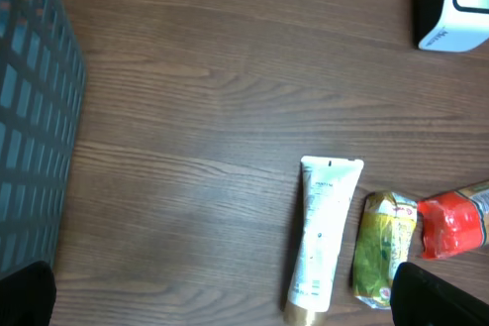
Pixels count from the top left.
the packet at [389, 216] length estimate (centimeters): 13.9
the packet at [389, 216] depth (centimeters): 38.7
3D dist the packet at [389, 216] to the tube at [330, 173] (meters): 0.087
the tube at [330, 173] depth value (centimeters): 39.7
